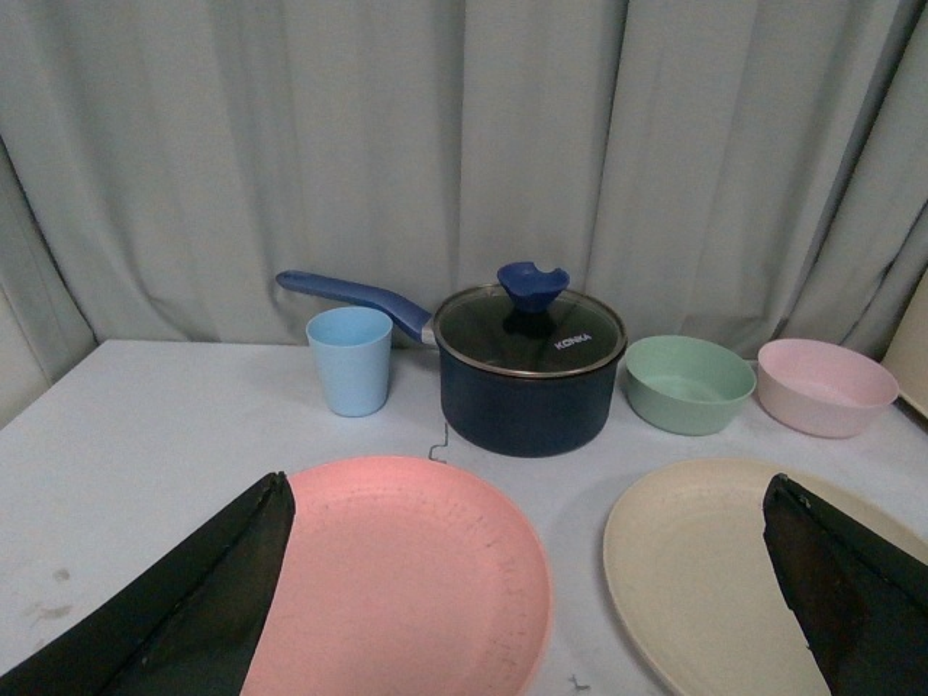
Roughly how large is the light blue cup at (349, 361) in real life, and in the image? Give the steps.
Physical span ≈ 10.1 cm
Edge pixels: (349, 308), (349, 415)
Span in pixels = 415 - 308 = 107 px
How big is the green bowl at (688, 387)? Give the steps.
Physical span ≈ 11.5 cm
Edge pixels: (627, 384), (754, 384)
Span in pixels = 754 - 627 = 127 px
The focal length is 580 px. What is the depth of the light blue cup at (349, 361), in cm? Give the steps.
Depth = focal length · physical span / span in pixels = 580 · 10.1 / 107 = 54.7 cm
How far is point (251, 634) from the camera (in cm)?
8.7
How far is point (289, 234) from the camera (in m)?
0.56
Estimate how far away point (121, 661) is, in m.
0.06
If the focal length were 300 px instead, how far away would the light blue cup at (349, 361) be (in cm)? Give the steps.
Depth = focal length · physical span / span in pixels = 300 · 10.1 / 107 = 28.3 cm
